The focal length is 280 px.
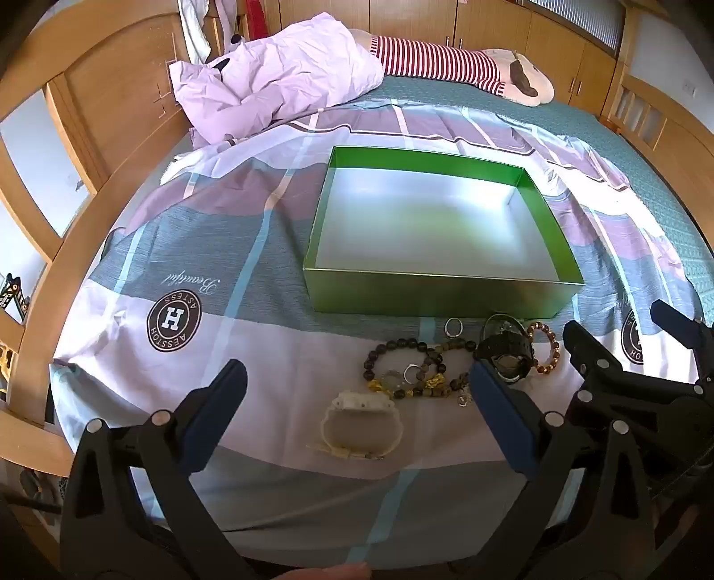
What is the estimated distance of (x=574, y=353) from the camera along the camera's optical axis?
0.11 metres

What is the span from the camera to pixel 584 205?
0.39 m

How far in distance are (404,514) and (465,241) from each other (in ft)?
1.02

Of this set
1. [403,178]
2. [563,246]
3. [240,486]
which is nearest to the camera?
[240,486]

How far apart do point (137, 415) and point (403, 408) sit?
0.27m

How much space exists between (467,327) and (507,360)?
0.181ft

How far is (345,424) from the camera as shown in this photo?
0.700ft

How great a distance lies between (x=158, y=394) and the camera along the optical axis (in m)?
0.21

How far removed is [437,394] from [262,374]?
0.533 ft

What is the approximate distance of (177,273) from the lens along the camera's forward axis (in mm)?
304

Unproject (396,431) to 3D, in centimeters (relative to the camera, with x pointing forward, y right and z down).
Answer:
(21.0, 3.4, 12.6)

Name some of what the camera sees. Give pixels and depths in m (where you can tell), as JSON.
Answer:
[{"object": "silver ring", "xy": [453, 326]}, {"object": "cream watch", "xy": [361, 424], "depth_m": 0.213}, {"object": "striped plush toy", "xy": [468, 62], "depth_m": 0.730}, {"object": "brown bead bracelet", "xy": [547, 349]}, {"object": "empty green box", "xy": [427, 297], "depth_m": 0.239}, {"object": "checked bedspread", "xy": [223, 268], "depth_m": 0.308}]

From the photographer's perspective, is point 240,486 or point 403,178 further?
point 403,178

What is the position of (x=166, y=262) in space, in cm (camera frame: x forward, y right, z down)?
(31.5, -26.5, -3.1)

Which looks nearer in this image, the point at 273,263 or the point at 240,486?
the point at 240,486

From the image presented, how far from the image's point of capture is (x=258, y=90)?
493 mm

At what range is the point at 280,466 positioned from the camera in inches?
7.45

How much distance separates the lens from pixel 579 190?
42.0 centimetres
